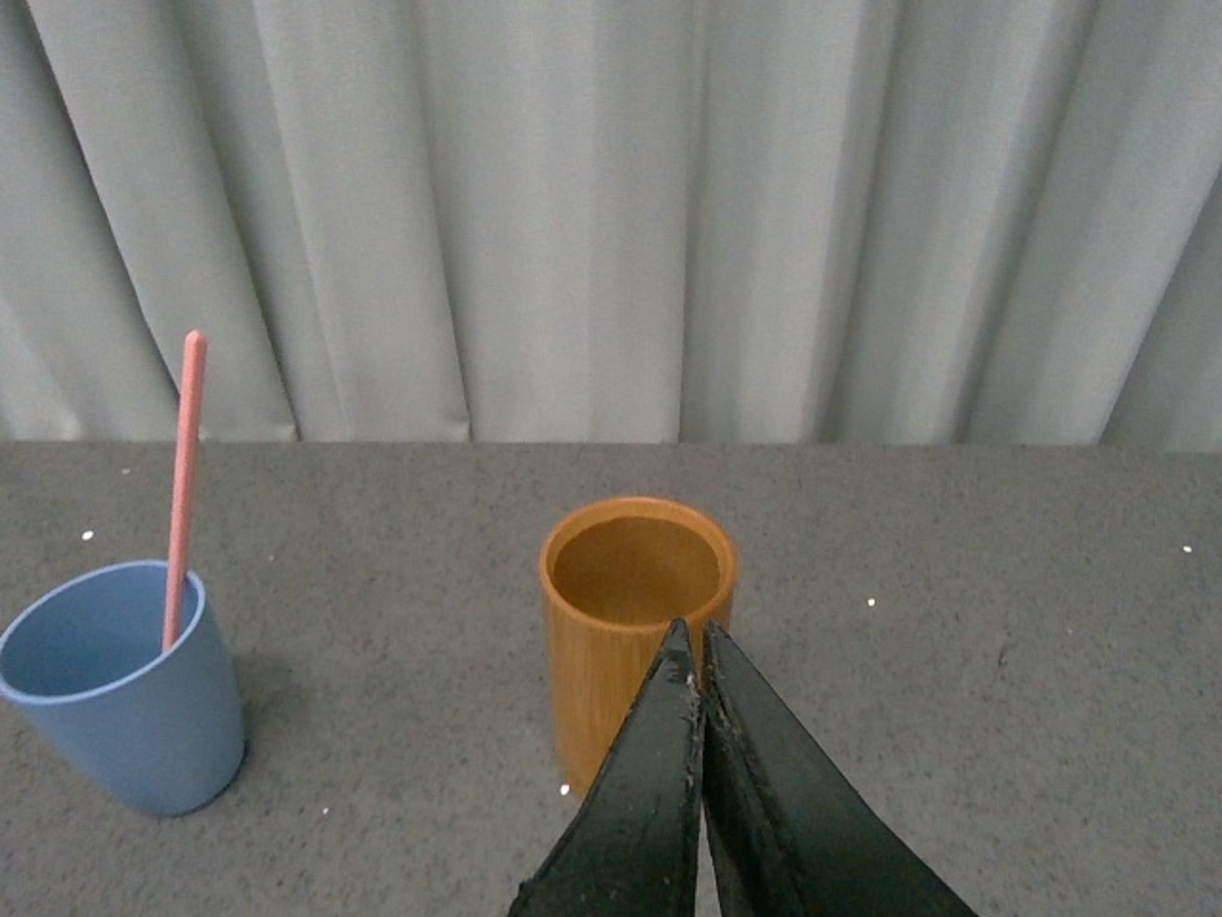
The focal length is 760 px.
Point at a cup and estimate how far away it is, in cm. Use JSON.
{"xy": [146, 721], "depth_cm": 30.2}
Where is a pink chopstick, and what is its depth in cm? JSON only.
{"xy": [197, 344], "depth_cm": 31.2}
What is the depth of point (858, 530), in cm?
52.8
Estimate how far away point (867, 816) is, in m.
0.07
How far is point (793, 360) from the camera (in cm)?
58.4
